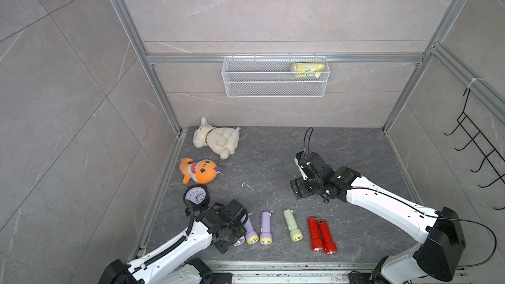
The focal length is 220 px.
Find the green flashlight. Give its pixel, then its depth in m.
(296, 235), 0.828 m
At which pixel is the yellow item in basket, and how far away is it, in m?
(315, 70), 0.864 m
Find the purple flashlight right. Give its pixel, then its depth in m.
(266, 237), 0.821 m
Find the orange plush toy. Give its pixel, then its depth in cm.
(204, 171), 95.2 cm
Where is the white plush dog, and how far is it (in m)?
(223, 142), 1.035 m
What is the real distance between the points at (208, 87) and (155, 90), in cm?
24.5
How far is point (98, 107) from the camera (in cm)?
71.0
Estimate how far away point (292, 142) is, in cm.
118.2
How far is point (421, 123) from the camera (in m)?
1.010
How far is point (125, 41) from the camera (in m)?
0.850
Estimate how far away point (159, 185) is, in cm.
106.4
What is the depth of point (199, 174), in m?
0.947
